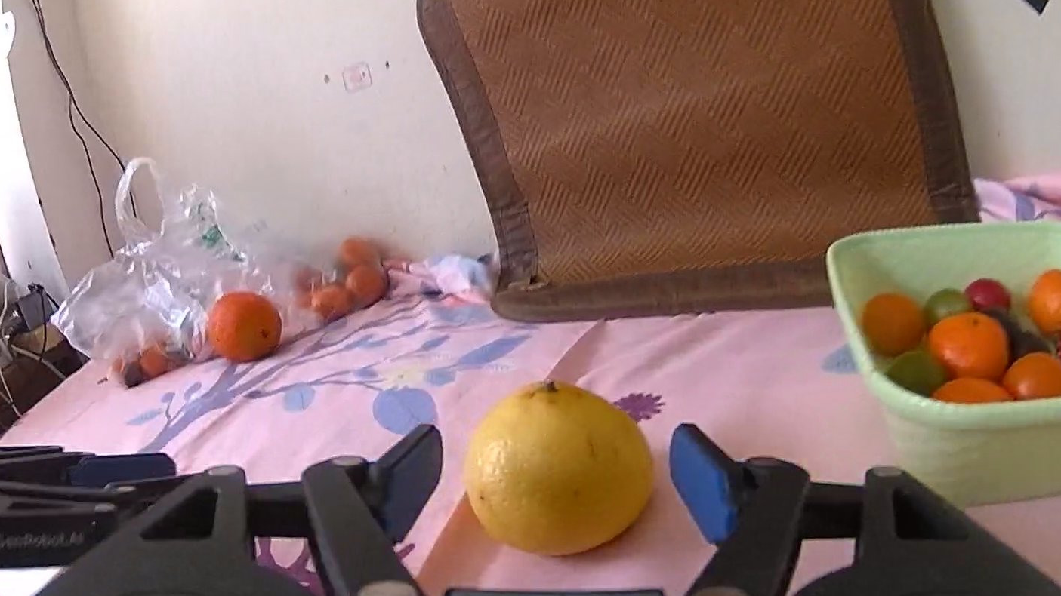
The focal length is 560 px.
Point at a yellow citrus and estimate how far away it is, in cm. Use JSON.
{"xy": [559, 468], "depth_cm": 16.6}
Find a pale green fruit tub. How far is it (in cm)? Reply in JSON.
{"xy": [1020, 453], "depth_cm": 12.3}
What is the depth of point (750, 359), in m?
0.280
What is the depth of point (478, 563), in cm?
18.7
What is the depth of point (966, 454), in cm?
13.1
